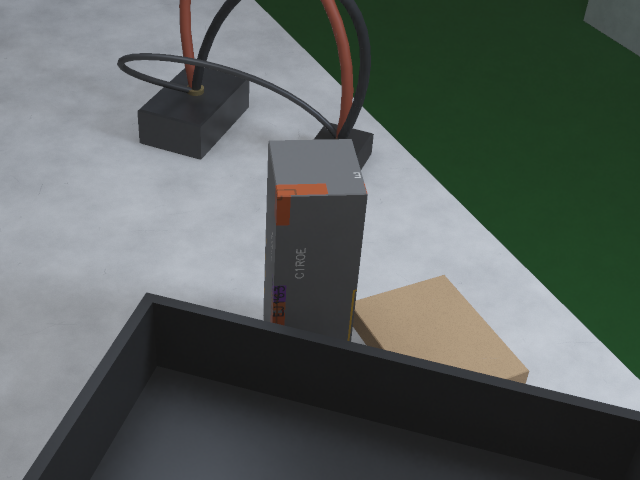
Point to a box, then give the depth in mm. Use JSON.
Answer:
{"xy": [435, 329], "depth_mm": 790}

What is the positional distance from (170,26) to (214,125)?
0.32 m

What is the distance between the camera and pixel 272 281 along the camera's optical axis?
2.331 feet

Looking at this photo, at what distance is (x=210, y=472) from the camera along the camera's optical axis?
2.232 feet

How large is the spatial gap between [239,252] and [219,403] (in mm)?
197

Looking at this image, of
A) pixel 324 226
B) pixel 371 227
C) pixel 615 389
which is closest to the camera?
pixel 324 226

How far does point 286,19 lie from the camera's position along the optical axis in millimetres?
3100

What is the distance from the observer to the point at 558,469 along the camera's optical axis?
2.303 ft

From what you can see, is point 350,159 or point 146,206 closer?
point 350,159

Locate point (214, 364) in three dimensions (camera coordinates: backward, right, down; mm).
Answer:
(-740, -86, 101)

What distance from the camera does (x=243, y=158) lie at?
1.02 m

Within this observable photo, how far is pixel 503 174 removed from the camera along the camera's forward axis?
2.43 metres

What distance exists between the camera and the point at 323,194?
25.67 inches

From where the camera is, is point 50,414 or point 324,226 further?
point 50,414

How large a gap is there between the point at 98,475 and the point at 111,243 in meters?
0.28

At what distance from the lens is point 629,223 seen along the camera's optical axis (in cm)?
229.1

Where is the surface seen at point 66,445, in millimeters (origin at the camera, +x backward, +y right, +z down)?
(-613, -171, 139)

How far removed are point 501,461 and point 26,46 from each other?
83.7 cm
